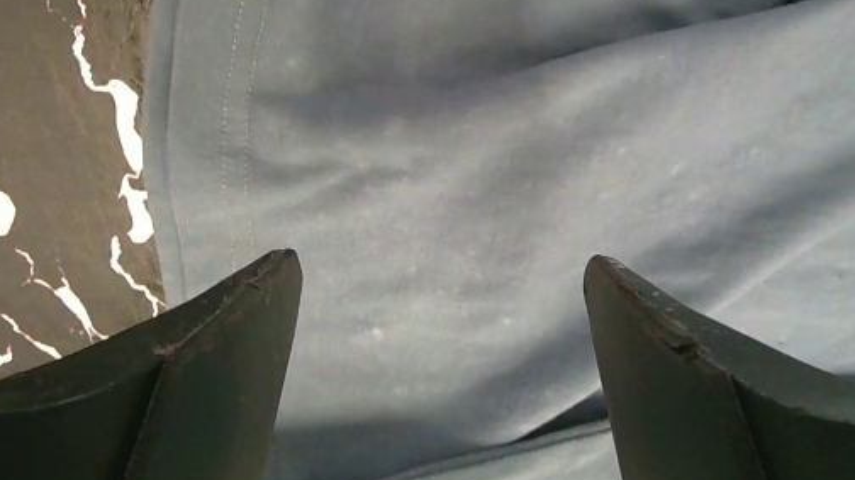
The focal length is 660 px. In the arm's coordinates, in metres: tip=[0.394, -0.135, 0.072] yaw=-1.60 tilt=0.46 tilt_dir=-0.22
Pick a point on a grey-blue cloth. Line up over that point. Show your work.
Grey-blue cloth: pixel (494, 29)
Where the gripper would land: (425, 168)
Gap right in the image ≈ 0.019 m
Gap up in the image ≈ 0.043 m
Image right, in the arm's axes = (cos(yaw), sin(yaw)) = (cos(-1.60), sin(-1.60)) = (-0.029, -1.000)
Image up, in the arm's axes = (-sin(yaw), cos(yaw)) = (1.000, -0.029)
Move = gap right × image right + gap up × image up = 0.019 × (-0.029, -1.000) + 0.043 × (1.000, -0.029) = (0.042, -0.020) m
Goal = tip + move = (0.394, -0.135) + (0.042, -0.020) = (0.436, -0.155) m
Length of the move = √(0.042² + (-0.020)²) = 0.047 m
Lined up already (within 0.02 m)? 0.047 ≥ 0.02, so no
